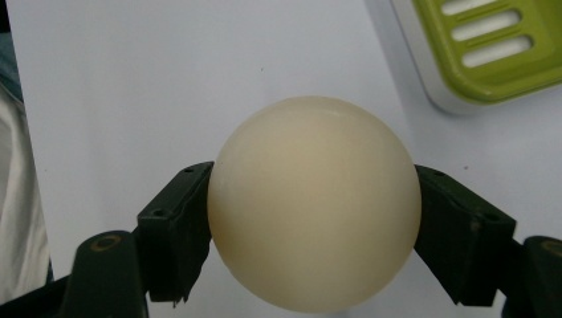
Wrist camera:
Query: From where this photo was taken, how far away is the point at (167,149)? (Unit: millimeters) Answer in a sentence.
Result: The point at (167,149) is at a depth of 184 mm.
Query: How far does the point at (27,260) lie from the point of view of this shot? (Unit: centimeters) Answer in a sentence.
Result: The camera sees the point at (27,260) at a depth of 27.2 cm.
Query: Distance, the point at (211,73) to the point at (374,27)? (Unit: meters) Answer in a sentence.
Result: The real-world distance between the point at (211,73) and the point at (374,27) is approximately 0.108 m.
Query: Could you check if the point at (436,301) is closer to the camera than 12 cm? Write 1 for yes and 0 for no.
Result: 0
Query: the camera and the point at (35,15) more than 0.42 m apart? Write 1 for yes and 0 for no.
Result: 0
